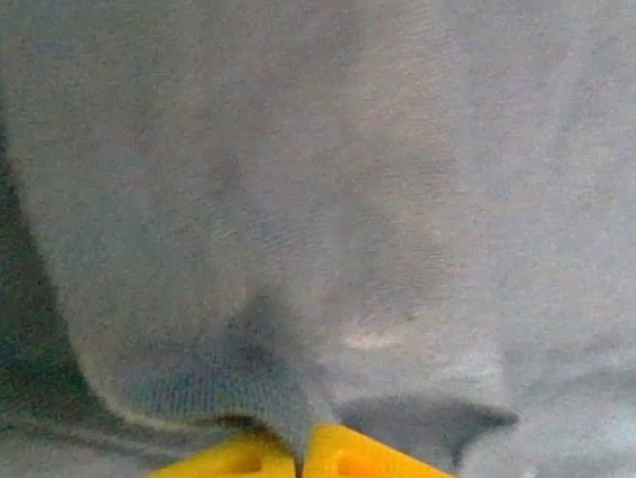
Q1. Find the distance between the cloth near column 238, row 389 and the camera. [inches]
A1. 4.5 inches

Q2. In this picture, how far from the camera is the spot at pixel column 530, row 446? [inches]
A2. 6.8 inches

Q3. Give the depth of the spot at pixel column 462, row 149 relative to the camera. [inches]
A3. 5.0 inches

Q4. Let me know the depth of the spot at pixel column 546, row 20. [inches]
A4. 5.0 inches

Q5. How far from the camera would you say the spot at pixel column 343, row 370 is? [inches]
A5. 5.2 inches

